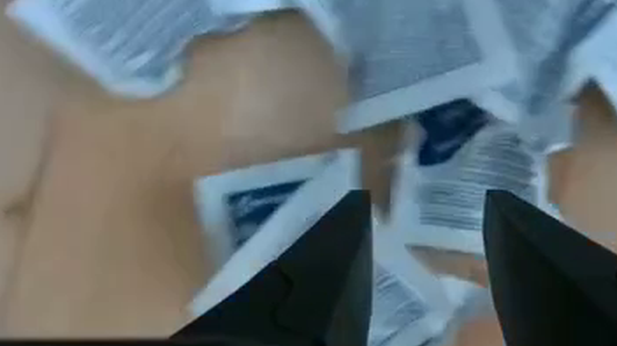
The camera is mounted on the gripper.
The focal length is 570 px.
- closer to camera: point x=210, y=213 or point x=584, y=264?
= point x=584, y=264
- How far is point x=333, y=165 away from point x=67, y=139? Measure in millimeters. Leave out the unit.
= 72
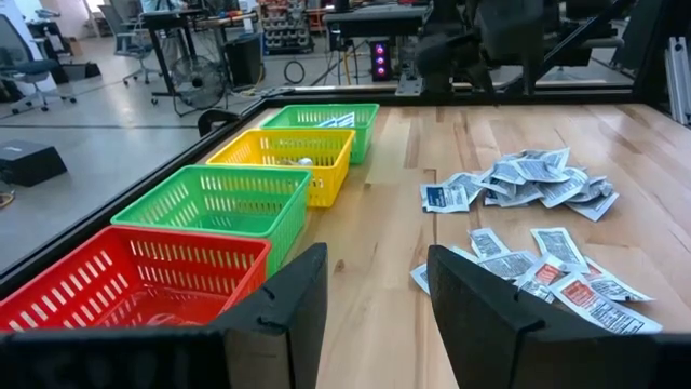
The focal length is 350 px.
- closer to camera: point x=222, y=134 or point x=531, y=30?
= point x=531, y=30
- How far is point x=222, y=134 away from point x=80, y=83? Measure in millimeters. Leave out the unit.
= 5428
